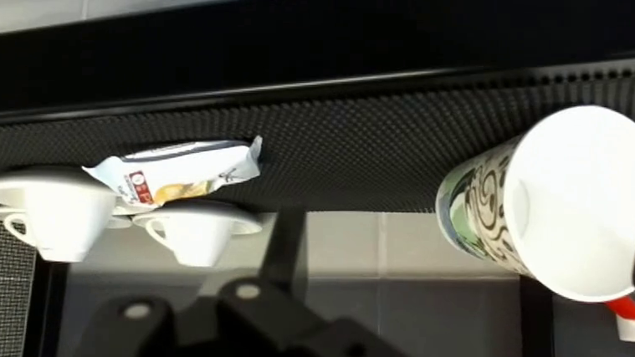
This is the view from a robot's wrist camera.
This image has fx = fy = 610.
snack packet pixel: x=182, y=172
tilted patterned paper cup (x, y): x=474, y=209
